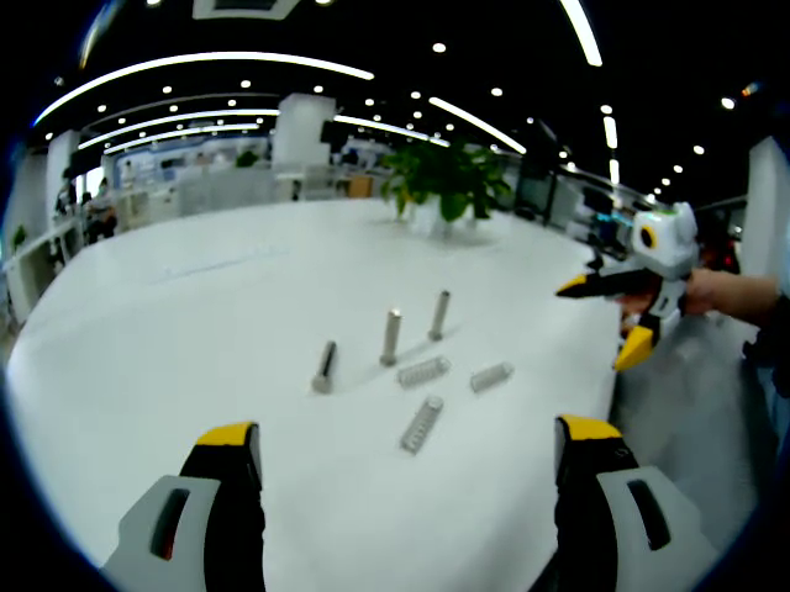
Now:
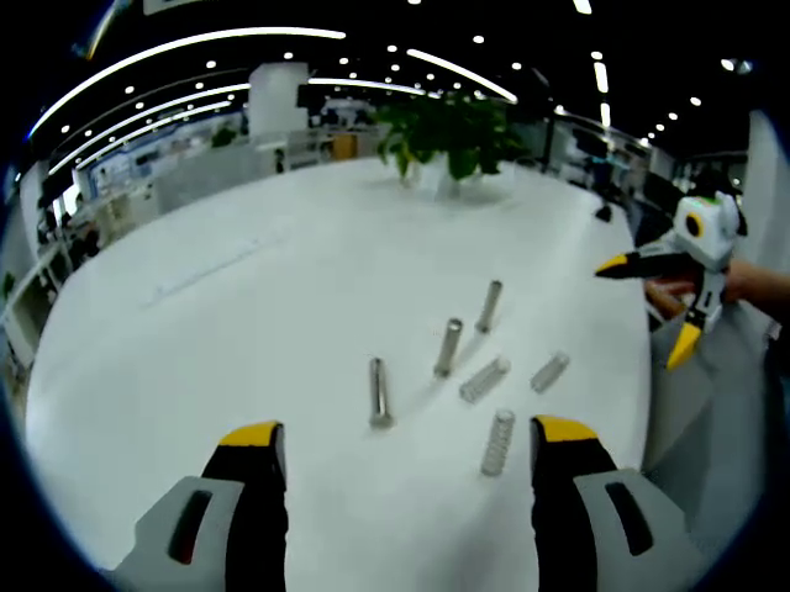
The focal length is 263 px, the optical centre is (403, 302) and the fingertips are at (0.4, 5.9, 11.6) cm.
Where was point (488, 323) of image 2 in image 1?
[440, 332]
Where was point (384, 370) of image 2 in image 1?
[337, 352]
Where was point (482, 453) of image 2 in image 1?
[404, 430]
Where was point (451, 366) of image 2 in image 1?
[396, 359]
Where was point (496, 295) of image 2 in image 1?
[446, 304]
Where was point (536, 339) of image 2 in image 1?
[485, 350]
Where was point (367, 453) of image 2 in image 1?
[303, 409]
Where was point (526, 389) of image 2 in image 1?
[462, 386]
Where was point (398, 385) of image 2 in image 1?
[345, 364]
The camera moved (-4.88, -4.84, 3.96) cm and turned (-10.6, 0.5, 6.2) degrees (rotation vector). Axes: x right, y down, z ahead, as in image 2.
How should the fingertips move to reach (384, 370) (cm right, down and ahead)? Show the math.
Same point in image 1: (337, 352)
Lens distortion: small
With the camera's turn undone = (337, 352) rotated by (10.6, -0.5, -6.2) degrees = (339, 310)
Shift in y = 310 - 370 = -60 px
Pixels from centre = 310 - 302 = 8 px
Depth = (focal length · move down - pixels from centre · move ahead) / shift = (263 · (-4.84) - 8 · 3.96) / (-60) = (-1272.92 - 31.68) / (-60) = -1304.6 / (-60) = 21.7 cm
Right of the camera ≈ -1.6 cm
Down from the camera ≈ 5.8 cm
Offset = (right, down, depth) - fingertips = (-1.6, 5.8, 21.7) - (0.4, 5.9, 11.6) = (-2.0, -0.1, 10.1) cm
If I closed now, would that point be between the fingertips? no
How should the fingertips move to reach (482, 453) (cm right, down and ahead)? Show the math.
Same point in image 1: (404, 430)
Lens distortion: too large to triangulate
Estimated depth ≈ 16.3 cm
Right of the camera ≈ 5.8 cm
Down from the camera ≈ 11.0 cm
Offset = (right, down, depth) - fingertips = (5.8, 11.0, 16.3) - (0.4, 5.9, 11.6) = (5.4, 5.1, 4.7) cm
If I closed now, would that point be between the fingertips? no
